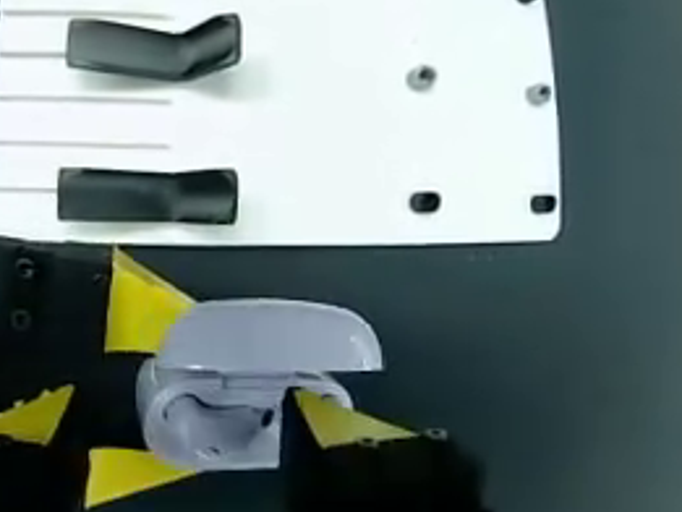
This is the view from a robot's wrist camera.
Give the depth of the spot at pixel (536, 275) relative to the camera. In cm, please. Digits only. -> 31.5
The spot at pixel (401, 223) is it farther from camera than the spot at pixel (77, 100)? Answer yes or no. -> yes
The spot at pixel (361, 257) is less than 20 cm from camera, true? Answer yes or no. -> no
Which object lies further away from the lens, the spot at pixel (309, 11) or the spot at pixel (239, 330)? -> spot at pixel (309, 11)
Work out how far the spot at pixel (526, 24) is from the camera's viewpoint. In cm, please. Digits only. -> 29.3
